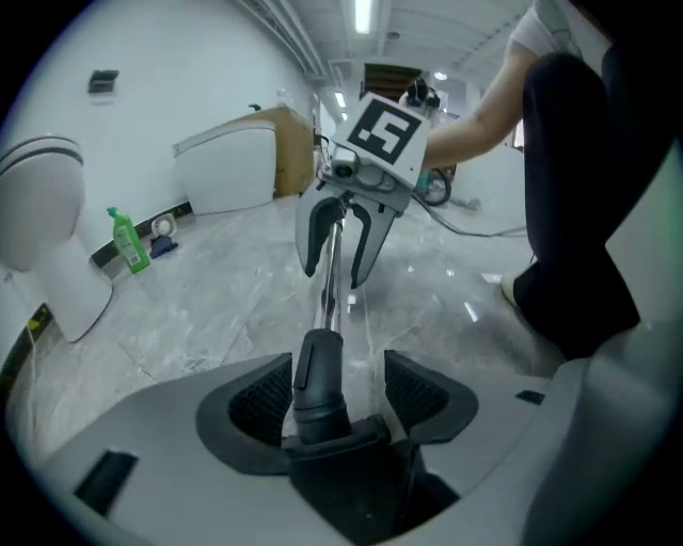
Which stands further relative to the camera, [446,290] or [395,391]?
[446,290]

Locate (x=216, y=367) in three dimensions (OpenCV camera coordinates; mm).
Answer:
(-154, 116, 152)

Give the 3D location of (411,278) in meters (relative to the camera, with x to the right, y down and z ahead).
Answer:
(0.135, 0.011, 0.297)

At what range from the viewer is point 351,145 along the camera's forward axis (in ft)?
0.42

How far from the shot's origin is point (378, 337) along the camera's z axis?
19.6cm

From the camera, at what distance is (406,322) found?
214mm

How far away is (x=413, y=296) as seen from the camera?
0.26m

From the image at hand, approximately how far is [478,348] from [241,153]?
1117mm

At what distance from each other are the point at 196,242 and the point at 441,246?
2.677 ft

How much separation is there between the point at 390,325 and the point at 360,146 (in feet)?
0.70

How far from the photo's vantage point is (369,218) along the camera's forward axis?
0.553 ft

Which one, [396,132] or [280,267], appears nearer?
[396,132]

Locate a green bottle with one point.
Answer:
(130, 240)

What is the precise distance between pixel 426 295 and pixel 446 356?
0.370ft

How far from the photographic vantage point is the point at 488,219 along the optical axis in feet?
2.75

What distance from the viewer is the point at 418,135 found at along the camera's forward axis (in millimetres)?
109

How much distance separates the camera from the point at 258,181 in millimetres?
787

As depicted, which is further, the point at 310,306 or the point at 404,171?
the point at 310,306
